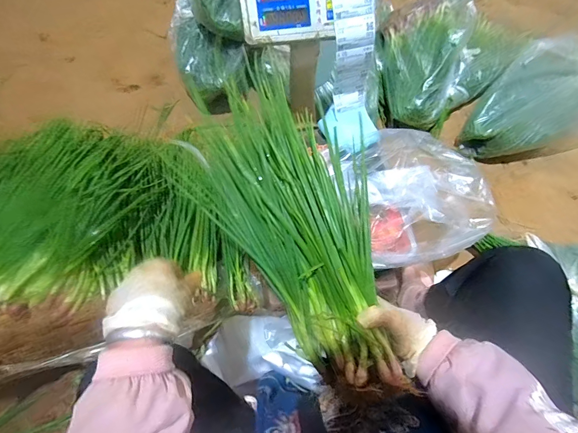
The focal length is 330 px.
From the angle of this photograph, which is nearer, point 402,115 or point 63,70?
point 402,115

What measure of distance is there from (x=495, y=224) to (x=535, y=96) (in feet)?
1.19

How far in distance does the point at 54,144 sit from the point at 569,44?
4.295 feet

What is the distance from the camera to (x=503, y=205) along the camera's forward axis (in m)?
0.99

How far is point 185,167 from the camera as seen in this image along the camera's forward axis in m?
0.88

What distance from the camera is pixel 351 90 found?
699mm

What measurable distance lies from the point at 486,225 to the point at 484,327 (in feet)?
0.81

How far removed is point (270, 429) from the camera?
0.42 meters

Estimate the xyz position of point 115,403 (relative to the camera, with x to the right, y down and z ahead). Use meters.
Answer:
(-0.131, 0.142, 0.254)

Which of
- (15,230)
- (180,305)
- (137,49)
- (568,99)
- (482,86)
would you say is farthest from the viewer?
(137,49)

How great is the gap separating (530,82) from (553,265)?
2.329 ft

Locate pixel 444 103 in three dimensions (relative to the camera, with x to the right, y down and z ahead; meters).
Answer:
(0.461, -0.335, 0.982)

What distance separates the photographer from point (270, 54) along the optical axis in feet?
3.24

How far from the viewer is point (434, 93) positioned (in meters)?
0.91

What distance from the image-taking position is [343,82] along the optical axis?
0.68 meters

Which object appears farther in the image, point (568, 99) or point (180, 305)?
point (568, 99)

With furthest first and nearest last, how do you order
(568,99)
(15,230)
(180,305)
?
(568,99), (15,230), (180,305)

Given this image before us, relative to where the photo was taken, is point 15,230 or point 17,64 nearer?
point 15,230

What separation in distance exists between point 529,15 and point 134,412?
187.2 cm

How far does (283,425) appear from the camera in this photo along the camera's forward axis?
433 millimetres

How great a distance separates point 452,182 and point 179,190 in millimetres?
611

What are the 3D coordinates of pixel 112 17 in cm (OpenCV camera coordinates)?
(-65.0, -73.4, 124.1)

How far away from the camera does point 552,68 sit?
0.91 m
